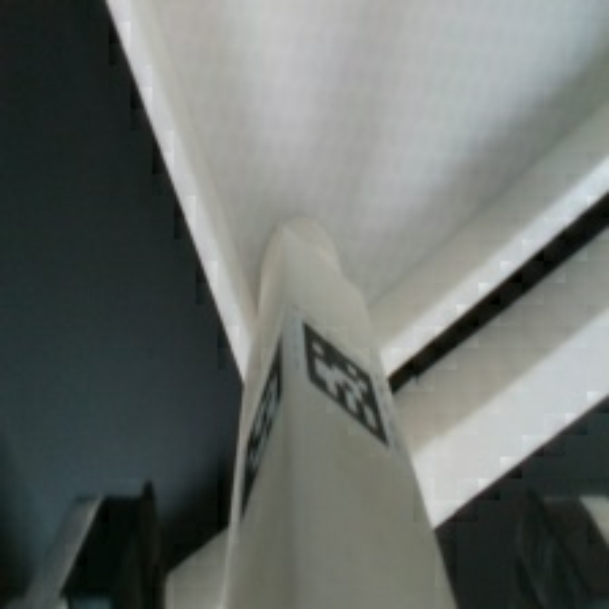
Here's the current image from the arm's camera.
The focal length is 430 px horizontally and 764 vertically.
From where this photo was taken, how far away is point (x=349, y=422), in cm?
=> about 8.8 centimetres
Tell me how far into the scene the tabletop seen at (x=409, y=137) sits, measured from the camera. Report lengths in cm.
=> about 17.0 centimetres
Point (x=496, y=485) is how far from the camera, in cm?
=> about 20.6 centimetres
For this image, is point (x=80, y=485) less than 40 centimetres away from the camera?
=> yep
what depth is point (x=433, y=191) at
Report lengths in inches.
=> about 6.9 inches
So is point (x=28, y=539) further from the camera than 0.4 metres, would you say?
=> nope
